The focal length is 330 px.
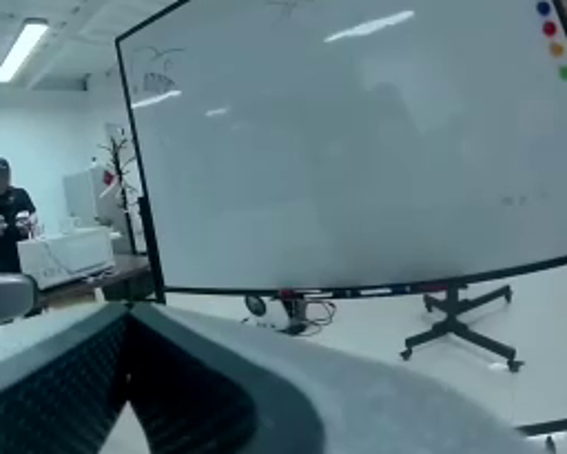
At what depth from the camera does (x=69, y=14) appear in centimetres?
216.7

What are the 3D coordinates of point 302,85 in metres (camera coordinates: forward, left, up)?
(0.804, -0.062, 0.336)

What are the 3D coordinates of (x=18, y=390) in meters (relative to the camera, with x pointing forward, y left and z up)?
(0.058, 0.053, -0.041)

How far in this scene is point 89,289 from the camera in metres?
1.527

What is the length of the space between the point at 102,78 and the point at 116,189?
185.5 cm

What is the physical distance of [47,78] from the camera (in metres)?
3.259

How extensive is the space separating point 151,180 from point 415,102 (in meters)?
0.760

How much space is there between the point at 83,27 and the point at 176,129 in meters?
2.347

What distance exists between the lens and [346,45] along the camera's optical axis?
750 mm

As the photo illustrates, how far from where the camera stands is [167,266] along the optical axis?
1.057 metres

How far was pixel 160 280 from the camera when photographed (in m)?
1.077

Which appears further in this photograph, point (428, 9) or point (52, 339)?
point (428, 9)

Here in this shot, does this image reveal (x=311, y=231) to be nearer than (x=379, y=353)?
Yes

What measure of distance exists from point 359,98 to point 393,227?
0.296 m

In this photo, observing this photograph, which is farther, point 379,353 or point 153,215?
point 379,353

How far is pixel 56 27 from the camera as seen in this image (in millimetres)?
2285

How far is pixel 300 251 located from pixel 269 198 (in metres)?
0.155

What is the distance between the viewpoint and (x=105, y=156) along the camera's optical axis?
402.3cm

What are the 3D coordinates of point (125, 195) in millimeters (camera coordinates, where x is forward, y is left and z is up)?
(3134, 1560, 267)

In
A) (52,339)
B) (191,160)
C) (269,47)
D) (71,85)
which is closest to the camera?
(52,339)

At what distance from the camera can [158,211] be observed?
1.021 meters

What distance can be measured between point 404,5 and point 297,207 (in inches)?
20.88

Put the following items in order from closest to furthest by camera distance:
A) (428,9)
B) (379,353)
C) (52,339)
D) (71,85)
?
(52,339) < (428,9) < (379,353) < (71,85)
